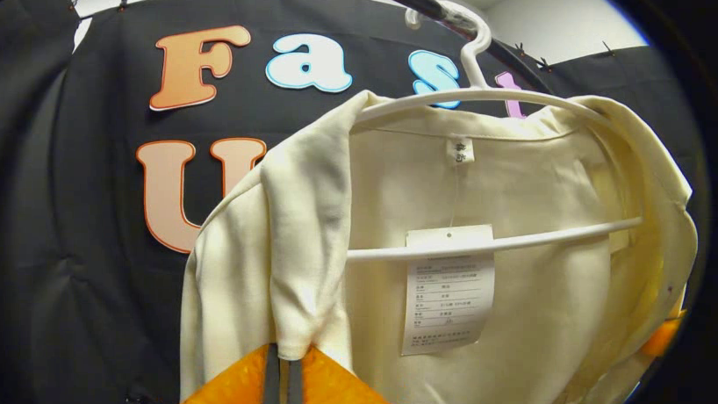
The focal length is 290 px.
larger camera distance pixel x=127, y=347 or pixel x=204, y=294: pixel x=127, y=347
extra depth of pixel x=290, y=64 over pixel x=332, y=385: 62.6 cm
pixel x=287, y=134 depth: 68.1 cm
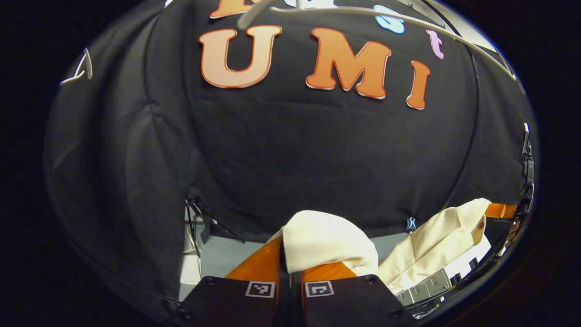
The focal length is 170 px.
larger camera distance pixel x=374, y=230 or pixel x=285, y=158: pixel x=374, y=230
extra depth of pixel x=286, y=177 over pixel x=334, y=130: 13.8 cm
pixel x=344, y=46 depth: 46.9 cm
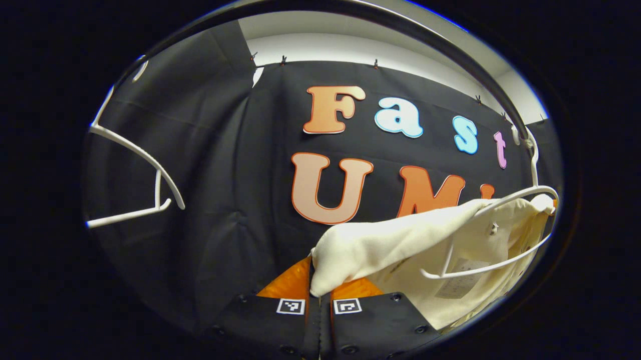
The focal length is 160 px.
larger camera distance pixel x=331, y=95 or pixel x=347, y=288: pixel x=331, y=95
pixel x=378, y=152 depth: 65.4 cm
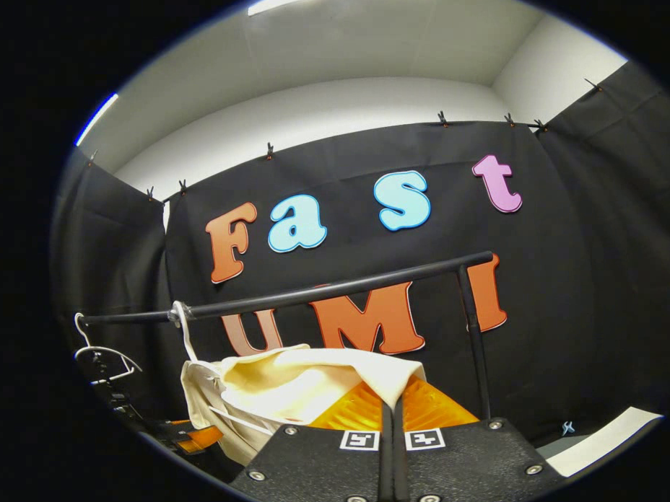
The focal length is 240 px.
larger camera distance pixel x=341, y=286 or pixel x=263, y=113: pixel x=263, y=113
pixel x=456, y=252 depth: 73.1 cm
